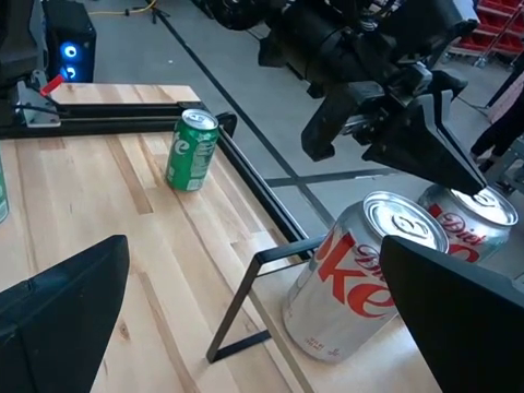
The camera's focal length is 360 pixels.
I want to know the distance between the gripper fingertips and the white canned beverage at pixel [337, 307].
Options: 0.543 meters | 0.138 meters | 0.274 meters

0.138 meters

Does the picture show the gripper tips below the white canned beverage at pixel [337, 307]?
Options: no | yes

no

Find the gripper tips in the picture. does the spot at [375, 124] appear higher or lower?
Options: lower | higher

higher

